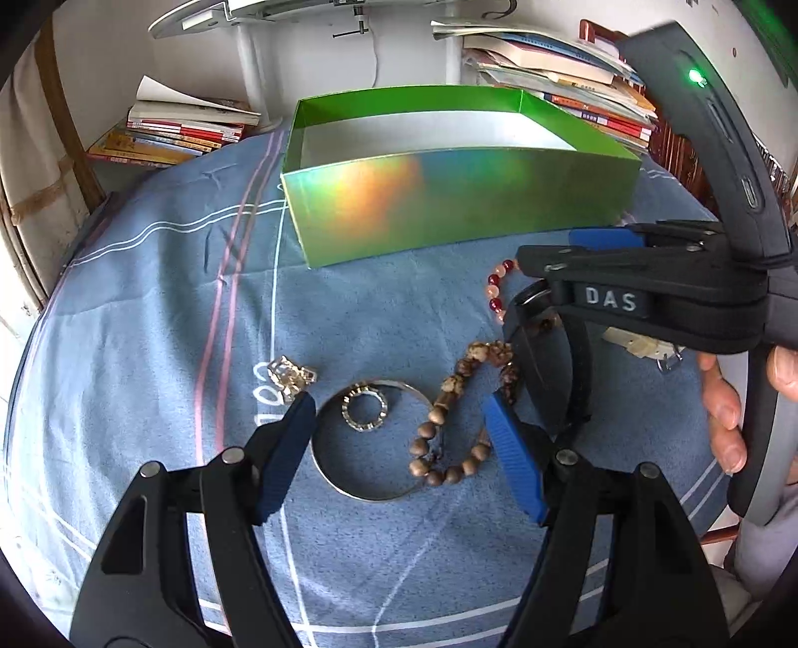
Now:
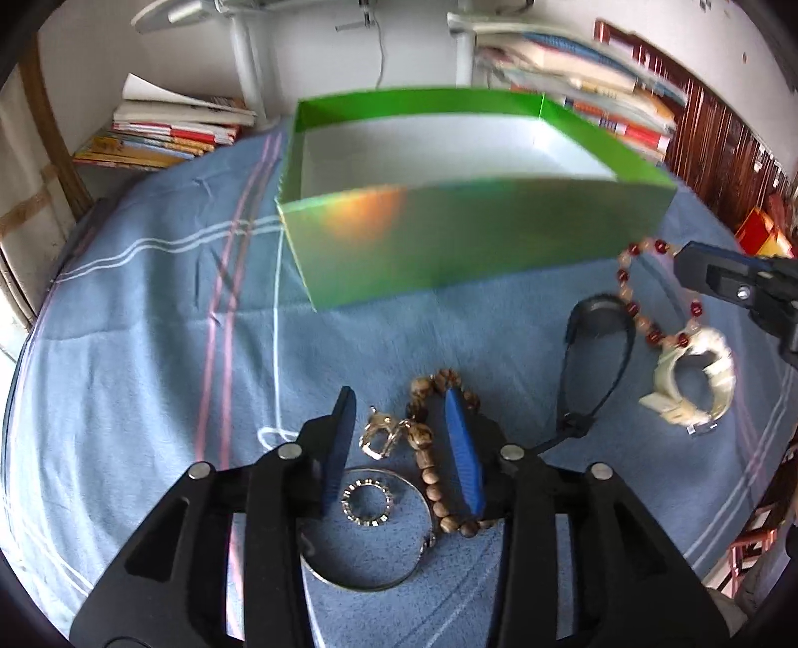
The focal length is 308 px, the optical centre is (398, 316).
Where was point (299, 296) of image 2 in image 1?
[297, 261]
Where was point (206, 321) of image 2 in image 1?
[214, 283]
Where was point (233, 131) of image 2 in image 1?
[239, 130]
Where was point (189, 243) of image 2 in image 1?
[200, 224]
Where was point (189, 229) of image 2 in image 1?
[199, 213]
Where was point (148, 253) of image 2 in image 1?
[162, 233]
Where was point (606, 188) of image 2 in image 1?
[564, 158]
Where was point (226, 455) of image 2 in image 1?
[224, 390]
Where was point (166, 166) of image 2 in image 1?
[176, 163]
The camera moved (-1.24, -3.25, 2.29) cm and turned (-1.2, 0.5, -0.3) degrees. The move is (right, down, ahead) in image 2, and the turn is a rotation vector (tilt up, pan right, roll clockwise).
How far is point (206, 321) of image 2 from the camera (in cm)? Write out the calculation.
Same point in image 1: (214, 283)
Lens distortion: too large to triangulate
Depth by eye ≈ 17.2 cm
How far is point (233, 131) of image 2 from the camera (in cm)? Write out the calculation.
Same point in image 1: (239, 130)
Lens distortion: too large to triangulate
Depth by eye ≈ 32.7 cm
